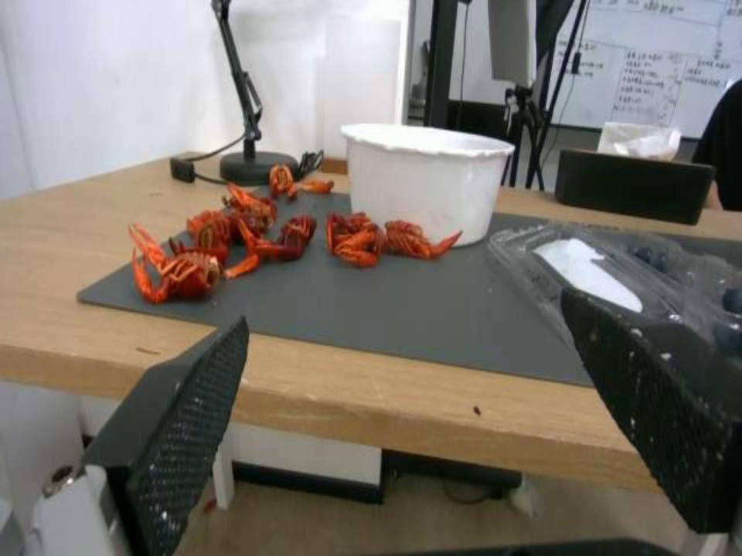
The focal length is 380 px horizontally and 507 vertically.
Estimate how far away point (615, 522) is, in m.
1.182
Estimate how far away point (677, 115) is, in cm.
232.6
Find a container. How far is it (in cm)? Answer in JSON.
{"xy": [431, 178], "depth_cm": 41.0}
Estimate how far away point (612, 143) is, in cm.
71.3
